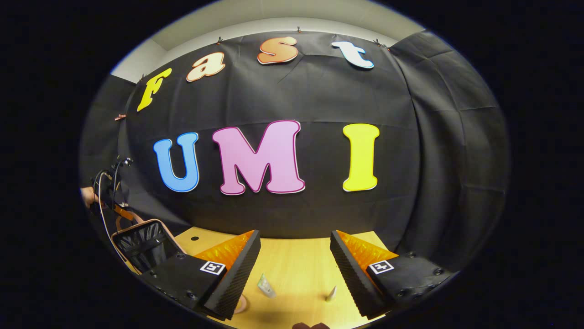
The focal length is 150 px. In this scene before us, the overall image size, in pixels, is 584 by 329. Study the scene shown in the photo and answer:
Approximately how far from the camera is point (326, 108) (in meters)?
0.508

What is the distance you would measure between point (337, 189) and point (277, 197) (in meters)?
0.238

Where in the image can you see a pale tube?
[266, 286]

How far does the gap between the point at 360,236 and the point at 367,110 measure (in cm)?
64.3

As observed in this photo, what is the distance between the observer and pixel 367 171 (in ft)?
1.745

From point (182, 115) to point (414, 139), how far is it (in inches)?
45.04

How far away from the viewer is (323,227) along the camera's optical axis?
1.936 ft

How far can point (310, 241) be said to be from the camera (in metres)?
0.608

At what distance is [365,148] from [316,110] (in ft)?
0.827

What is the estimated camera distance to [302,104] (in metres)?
0.509

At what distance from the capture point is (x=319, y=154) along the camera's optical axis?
0.526 meters

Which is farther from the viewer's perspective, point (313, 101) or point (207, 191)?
point (207, 191)

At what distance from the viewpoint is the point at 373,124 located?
51.0 cm

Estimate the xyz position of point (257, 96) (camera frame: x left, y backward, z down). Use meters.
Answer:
(0.144, -0.509, -0.328)

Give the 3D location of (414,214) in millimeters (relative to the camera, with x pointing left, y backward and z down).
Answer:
(-653, -549, 280)

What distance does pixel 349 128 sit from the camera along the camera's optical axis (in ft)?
1.675
